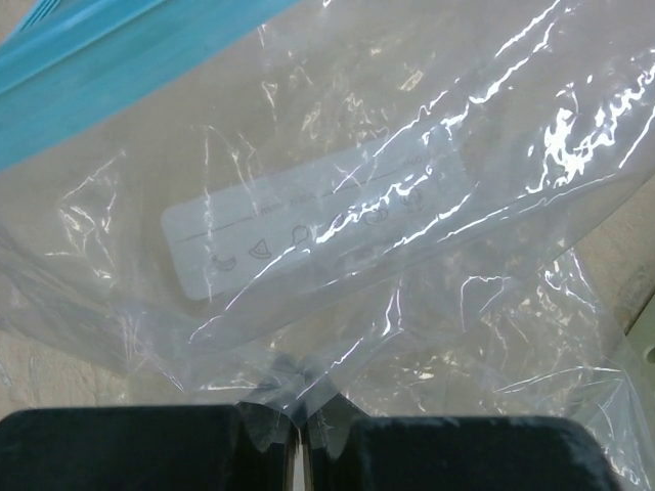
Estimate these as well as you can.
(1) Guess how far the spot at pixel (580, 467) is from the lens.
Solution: About 32 millimeters.
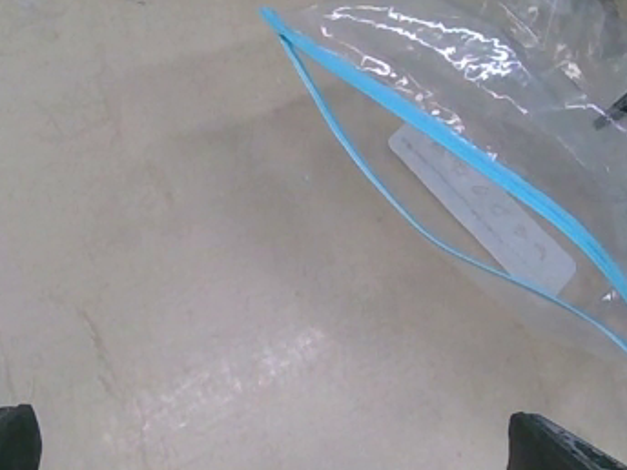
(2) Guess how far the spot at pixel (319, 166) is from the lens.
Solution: About 417 millimeters.
